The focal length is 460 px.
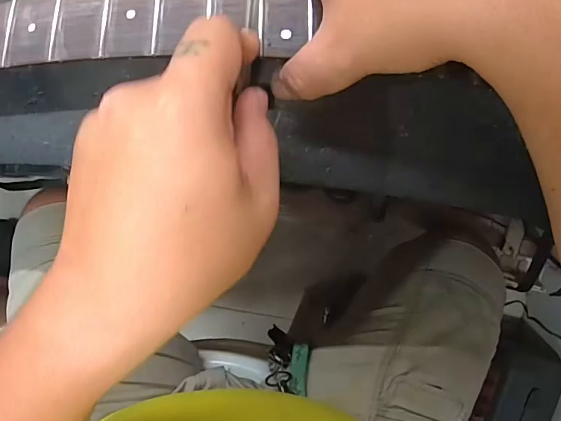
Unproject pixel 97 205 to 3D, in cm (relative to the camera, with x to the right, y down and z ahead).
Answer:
(-7.0, -0.3, 16.8)

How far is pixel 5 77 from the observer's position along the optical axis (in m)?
0.27

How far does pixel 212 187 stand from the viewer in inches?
6.39

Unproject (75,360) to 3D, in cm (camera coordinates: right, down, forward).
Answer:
(-8.5, 6.3, 17.3)

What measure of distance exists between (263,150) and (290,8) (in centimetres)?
8.7

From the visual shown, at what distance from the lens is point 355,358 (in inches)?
18.48

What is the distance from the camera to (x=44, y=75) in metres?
0.27

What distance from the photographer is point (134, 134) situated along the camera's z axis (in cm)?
15.8

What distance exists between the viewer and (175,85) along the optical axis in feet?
0.51

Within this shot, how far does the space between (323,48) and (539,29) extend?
0.327 feet

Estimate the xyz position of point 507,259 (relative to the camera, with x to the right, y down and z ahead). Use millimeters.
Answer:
(349, 59, 633)

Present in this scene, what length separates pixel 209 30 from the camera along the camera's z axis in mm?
170

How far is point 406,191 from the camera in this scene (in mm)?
253

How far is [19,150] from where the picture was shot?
271 mm
